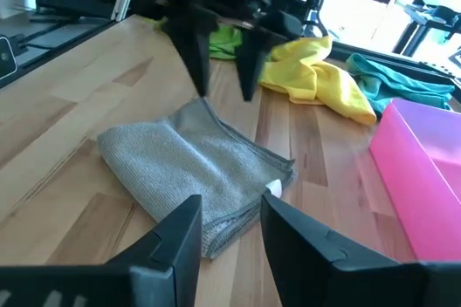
Question: Nudging the pink tray @ x=424, y=153 so it sits further from the image's vertical centre line means moving it which way, left or right?
Answer: Right.

Question: Reading the photo right to left like a line of Arabic text, do you come to the pink tray @ x=424, y=153 before or after the photo's centre?
Answer: Before.

